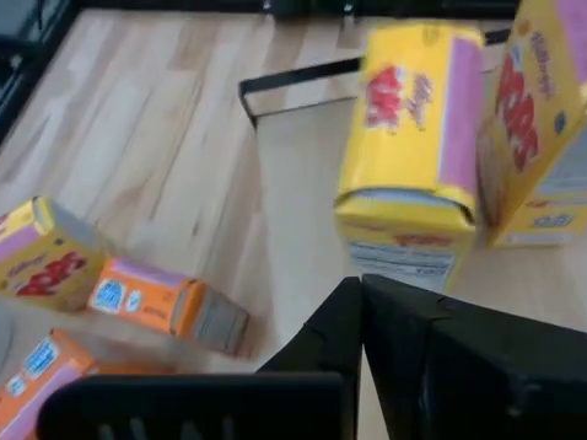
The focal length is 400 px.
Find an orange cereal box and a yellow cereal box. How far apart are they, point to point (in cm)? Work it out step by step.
Orange cereal box: at (161, 300), depth ≈ 26.5 cm
Yellow cereal box: at (32, 257), depth ≈ 30.8 cm
Gap across the image ≈ 12.2 cm
Depth gap = 30.8 - 26.5 = 4.3 cm
Distance = sqrt(gap across the image^2 + depth gap^2) = sqrt(12.2^2 + 4.3^2) = 12.9 cm
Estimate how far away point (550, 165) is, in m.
0.15
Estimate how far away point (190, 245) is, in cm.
42.2
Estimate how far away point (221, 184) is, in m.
0.44
